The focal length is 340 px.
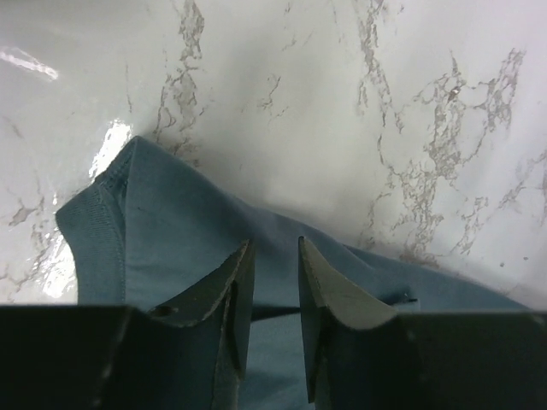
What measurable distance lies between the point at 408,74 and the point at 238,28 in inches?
3.91

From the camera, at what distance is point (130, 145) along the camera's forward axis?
14.6 centimetres

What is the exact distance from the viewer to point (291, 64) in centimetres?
17.3

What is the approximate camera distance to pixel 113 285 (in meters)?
0.17

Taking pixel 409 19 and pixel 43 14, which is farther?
pixel 409 19

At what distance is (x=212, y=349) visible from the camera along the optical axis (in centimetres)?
6.2

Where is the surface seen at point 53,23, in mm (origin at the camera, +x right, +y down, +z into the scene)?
(-97, -79, 142)

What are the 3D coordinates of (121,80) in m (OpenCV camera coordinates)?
(-0.073, -0.058, 0.154)

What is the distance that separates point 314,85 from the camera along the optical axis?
0.18 meters

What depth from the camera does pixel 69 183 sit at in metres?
0.16

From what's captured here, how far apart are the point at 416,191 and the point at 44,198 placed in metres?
0.21

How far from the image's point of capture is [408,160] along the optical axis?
0.20 meters

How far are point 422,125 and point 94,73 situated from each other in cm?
17.9

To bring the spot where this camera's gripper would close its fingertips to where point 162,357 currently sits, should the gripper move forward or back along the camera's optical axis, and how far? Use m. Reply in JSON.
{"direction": "back", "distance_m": 0.103}

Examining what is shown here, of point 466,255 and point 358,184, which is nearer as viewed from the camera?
point 358,184

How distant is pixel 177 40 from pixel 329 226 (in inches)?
5.02

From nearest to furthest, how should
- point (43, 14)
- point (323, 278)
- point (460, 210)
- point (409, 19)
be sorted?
point (323, 278), point (43, 14), point (409, 19), point (460, 210)

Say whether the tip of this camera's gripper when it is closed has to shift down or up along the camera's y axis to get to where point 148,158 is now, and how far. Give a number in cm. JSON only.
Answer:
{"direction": "up", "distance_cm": 3.9}

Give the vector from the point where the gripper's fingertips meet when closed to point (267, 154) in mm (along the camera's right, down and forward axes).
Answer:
(-4, -47, 31)

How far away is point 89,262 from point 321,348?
0.455 feet

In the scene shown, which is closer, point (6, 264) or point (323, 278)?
point (323, 278)

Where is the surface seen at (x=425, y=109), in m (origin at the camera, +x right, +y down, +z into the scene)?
(0.088, -0.058, 0.200)

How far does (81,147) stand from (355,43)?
149 mm

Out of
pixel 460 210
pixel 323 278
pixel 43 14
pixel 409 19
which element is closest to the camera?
pixel 323 278

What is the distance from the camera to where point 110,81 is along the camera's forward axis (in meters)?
0.15

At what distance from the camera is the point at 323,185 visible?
19.4 centimetres

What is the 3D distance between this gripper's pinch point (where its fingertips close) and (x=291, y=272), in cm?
3.2
